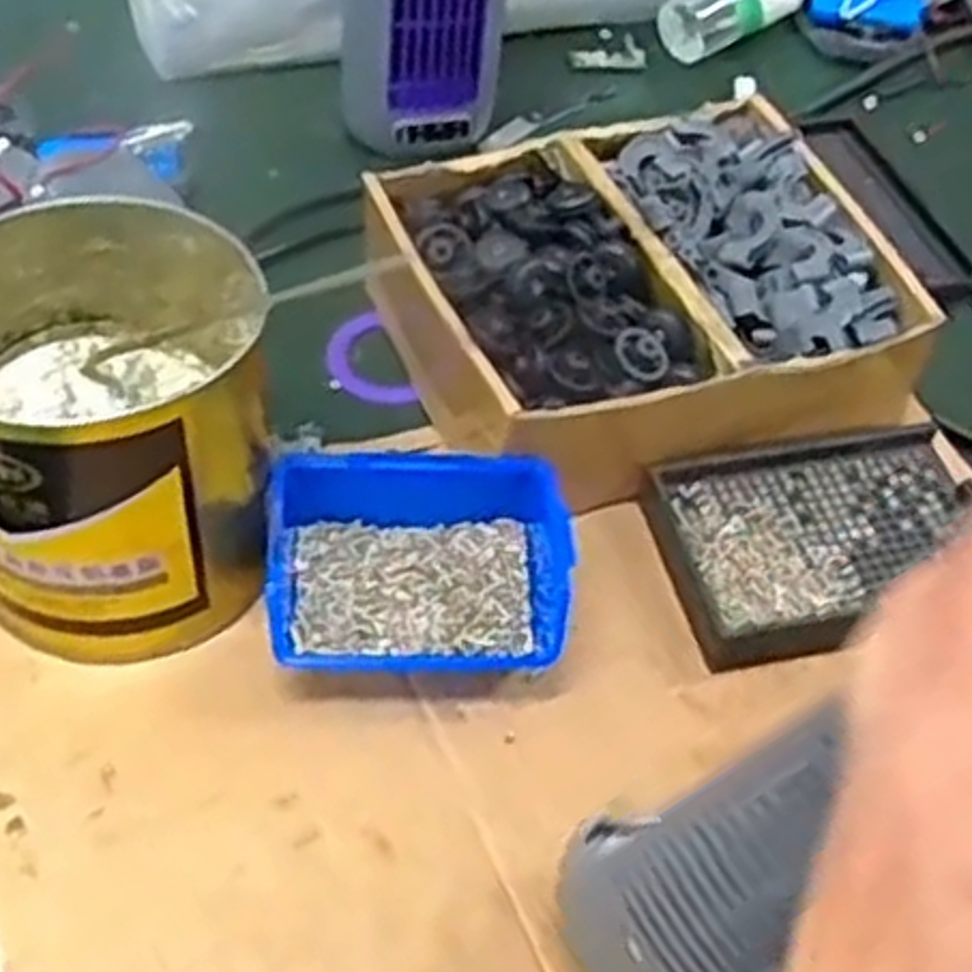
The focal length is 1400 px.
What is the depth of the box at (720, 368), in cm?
63.3
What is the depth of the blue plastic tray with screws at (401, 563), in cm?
54.2
